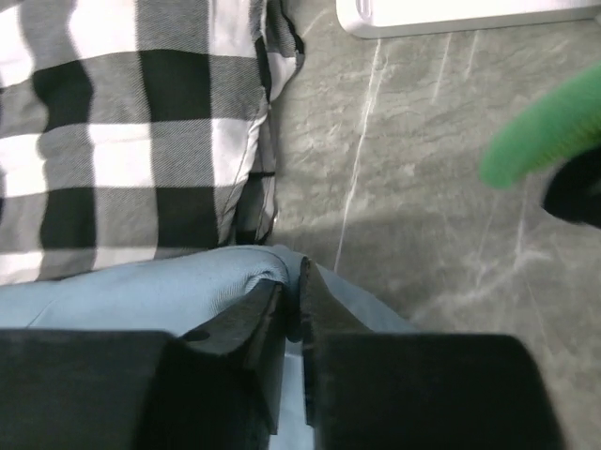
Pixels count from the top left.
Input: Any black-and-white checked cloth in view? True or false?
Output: true
